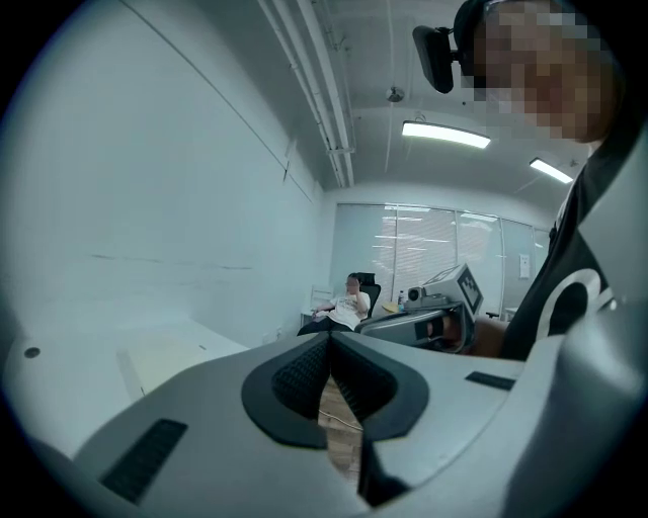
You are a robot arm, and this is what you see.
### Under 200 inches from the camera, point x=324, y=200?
yep

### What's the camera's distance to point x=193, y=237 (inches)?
26.9 inches

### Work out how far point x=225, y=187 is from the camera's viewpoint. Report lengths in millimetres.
845 millimetres

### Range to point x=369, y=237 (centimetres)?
253.0 centimetres

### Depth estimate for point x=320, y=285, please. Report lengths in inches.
101.6 inches

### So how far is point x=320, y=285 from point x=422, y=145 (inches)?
134.0 inches

